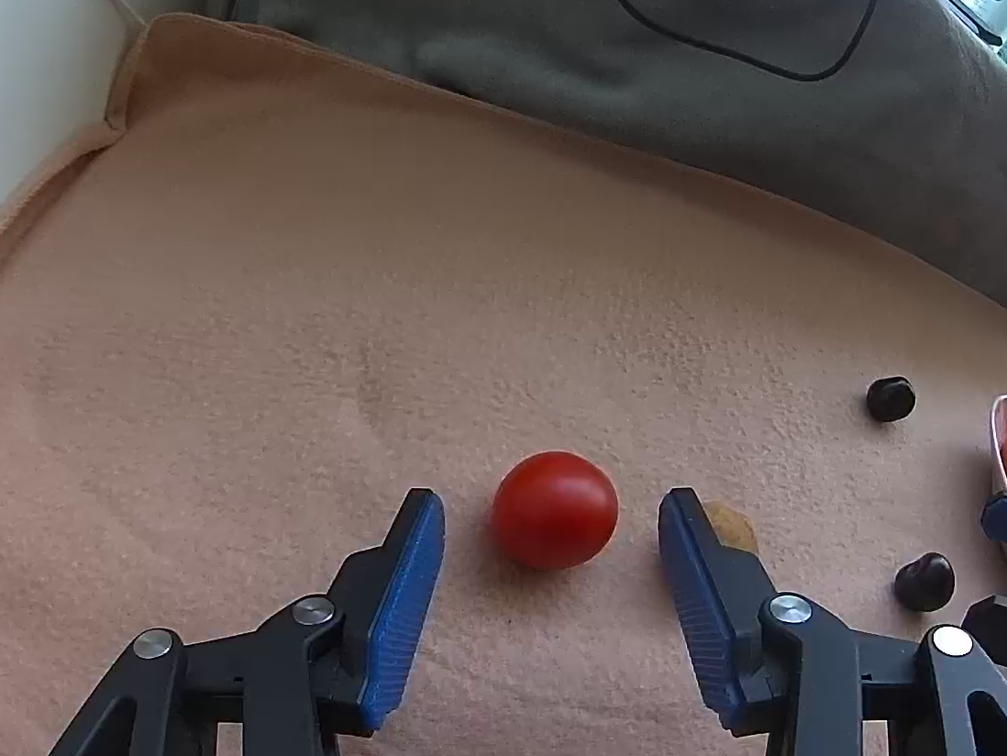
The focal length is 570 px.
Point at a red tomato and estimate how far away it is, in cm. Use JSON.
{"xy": [553, 510], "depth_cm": 13.6}
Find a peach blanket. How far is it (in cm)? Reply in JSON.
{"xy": [287, 344], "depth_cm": 16.2}
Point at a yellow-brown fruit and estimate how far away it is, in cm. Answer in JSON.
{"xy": [734, 528], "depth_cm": 15.2}
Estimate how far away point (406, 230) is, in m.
0.215
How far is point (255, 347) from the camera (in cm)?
15.7
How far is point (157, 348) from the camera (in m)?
0.142
